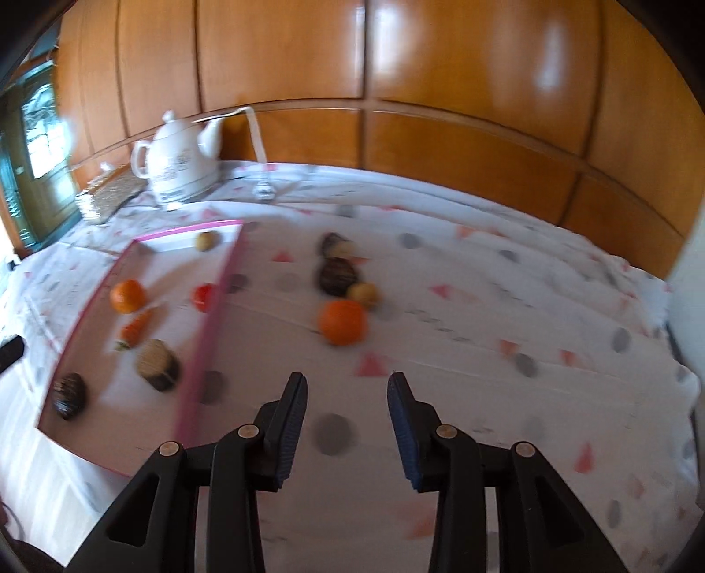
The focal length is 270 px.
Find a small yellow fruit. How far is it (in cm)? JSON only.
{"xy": [364, 294], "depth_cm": 24.4}
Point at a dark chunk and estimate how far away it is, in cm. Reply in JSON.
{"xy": [335, 245], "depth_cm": 28.0}
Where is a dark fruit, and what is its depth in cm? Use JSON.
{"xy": [336, 275], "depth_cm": 25.9}
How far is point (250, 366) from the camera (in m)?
0.207
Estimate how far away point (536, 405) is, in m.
0.183
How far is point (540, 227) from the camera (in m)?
0.368
